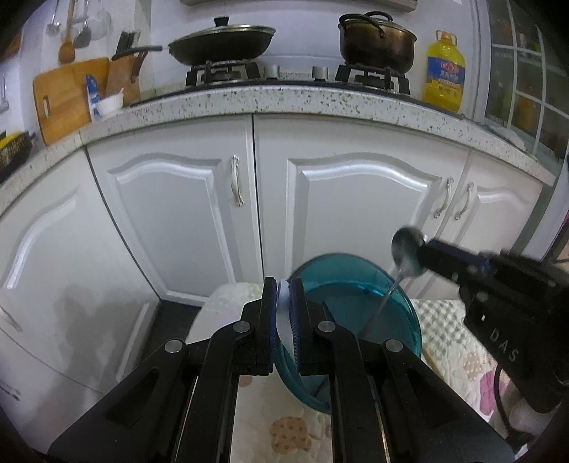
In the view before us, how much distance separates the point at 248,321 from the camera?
82 mm

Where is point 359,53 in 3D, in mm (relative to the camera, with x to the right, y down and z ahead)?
(202, -465, 400)

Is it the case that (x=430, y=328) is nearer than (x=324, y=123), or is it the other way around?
(x=430, y=328)

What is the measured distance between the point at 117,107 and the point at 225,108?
57.3 centimetres

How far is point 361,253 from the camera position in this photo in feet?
1.685

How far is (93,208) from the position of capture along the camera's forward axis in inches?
16.66

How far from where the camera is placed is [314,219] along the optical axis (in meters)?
0.460

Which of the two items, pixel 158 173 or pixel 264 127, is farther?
pixel 158 173

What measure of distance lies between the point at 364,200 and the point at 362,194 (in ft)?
0.050

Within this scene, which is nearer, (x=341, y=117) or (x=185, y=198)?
(x=341, y=117)

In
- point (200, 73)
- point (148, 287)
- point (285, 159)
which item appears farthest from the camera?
point (148, 287)

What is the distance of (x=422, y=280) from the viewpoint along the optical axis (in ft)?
1.885

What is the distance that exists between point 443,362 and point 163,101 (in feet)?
1.968

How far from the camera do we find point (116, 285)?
0.527 metres

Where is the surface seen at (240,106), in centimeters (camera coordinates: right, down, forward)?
(-6.3, -19.6, 29.6)

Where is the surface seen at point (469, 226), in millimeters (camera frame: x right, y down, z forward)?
(503, -17, 426)

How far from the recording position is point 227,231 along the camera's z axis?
0.500 metres

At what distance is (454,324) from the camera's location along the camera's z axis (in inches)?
9.51

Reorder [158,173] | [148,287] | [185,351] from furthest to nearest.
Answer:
[148,287] > [158,173] > [185,351]

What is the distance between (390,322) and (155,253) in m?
0.643

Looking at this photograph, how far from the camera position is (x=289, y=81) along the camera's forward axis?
34.4 centimetres

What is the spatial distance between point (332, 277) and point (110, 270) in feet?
2.119

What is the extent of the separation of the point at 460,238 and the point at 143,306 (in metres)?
1.059
